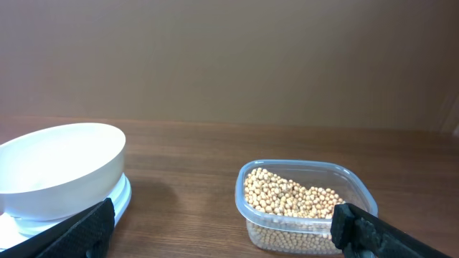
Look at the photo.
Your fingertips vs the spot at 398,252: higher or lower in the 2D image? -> higher
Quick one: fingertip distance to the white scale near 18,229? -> 31.8 cm
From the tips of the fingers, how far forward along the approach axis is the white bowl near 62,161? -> 23.5 cm
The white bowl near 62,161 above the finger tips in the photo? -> yes
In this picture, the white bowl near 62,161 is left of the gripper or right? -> left
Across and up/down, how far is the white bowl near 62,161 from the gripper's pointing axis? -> left: 26.0 cm, down: 12.7 cm
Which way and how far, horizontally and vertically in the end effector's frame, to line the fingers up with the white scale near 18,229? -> left: 24.9 cm, down: 15.2 cm
